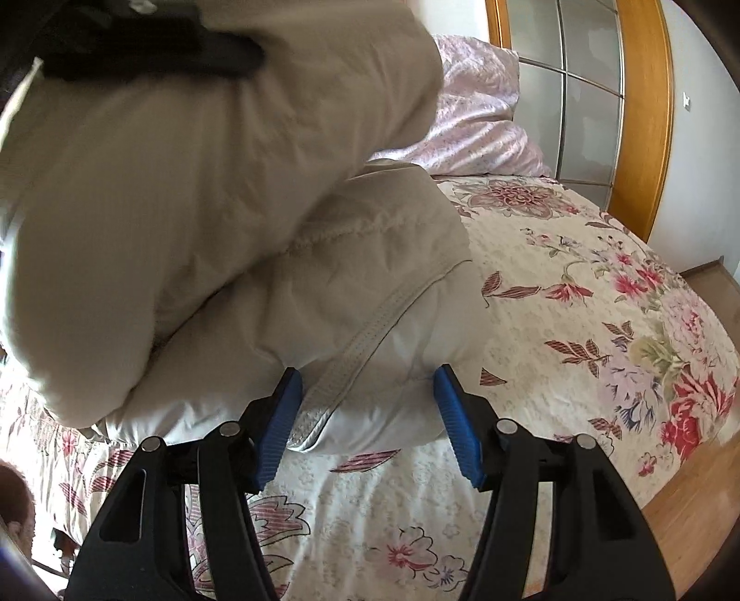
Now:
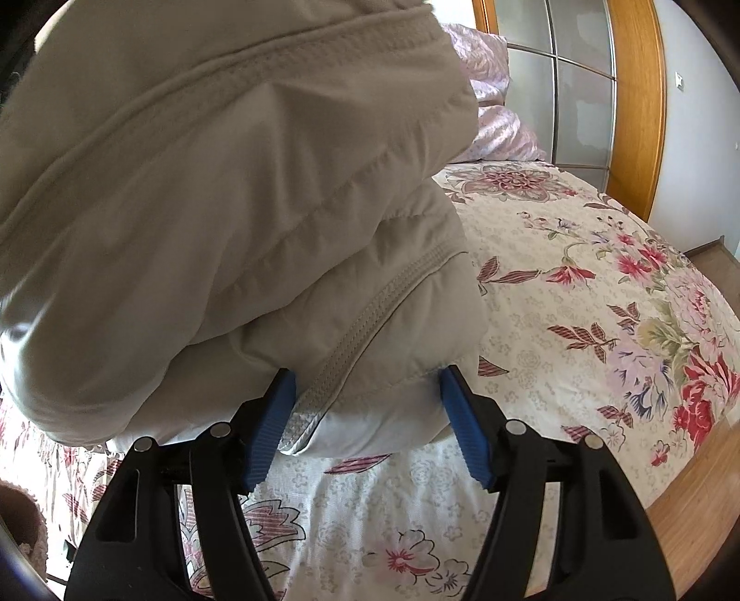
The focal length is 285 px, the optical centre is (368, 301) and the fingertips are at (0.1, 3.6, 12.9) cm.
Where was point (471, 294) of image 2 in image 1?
[475, 301]
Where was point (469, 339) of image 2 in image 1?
[471, 344]
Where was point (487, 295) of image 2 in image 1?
[489, 308]
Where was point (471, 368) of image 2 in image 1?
[473, 377]
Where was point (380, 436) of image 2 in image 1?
[385, 434]
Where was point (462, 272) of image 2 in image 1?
[467, 279]
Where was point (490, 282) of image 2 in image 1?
[492, 296]
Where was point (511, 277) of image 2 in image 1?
[512, 292]
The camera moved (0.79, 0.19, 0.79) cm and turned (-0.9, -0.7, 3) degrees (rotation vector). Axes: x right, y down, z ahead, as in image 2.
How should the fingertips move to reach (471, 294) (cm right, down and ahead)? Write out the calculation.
In image 1: (475, 301)
Lens distortion: too large to triangulate
Estimated depth ≈ 12.0 cm
Right of the camera ≈ 4.5 cm
Down from the camera ≈ -0.3 cm
From the fingertips = (right, down, depth) - fingertips = (4.5, -0.3, 12.0) - (0.1, 3.6, 12.9) = (4.4, -3.9, -0.9) cm
If I closed now, would that point be between the fingertips? no
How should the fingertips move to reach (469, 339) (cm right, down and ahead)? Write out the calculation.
In image 1: (471, 344)
Lens distortion: too large to triangulate
Estimated depth ≈ 11.8 cm
Right of the camera ≈ 4.4 cm
Down from the camera ≈ 1.7 cm
From the fingertips = (right, down, depth) - fingertips = (4.4, 1.7, 11.8) - (0.1, 3.6, 12.9) = (4.3, -1.9, -1.1) cm
If I closed now, would that point be between the fingertips? no
